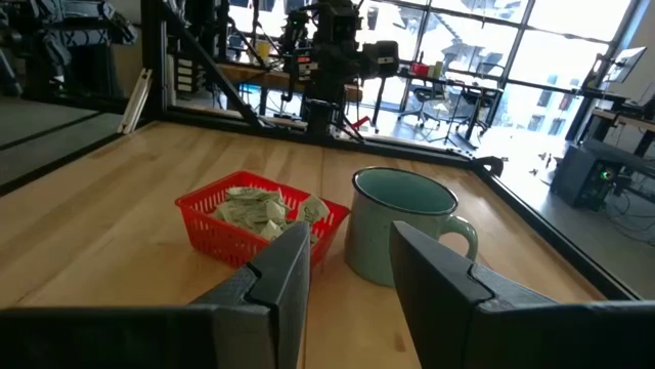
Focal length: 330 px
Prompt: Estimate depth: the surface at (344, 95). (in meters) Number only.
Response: 0.714

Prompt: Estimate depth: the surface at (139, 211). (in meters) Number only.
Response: 0.393

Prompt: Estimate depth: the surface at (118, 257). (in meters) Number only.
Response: 0.317

